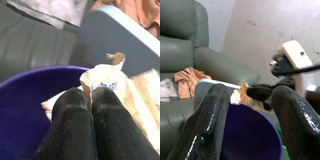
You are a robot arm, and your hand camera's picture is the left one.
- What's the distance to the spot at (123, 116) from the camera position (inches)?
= 2.8
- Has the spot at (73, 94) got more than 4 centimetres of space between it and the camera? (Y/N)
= Y
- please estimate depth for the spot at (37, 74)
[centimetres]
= 29.5
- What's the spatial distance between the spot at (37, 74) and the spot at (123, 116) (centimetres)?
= 23.3
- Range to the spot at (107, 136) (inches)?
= 2.6
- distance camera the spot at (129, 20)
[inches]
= 12.8
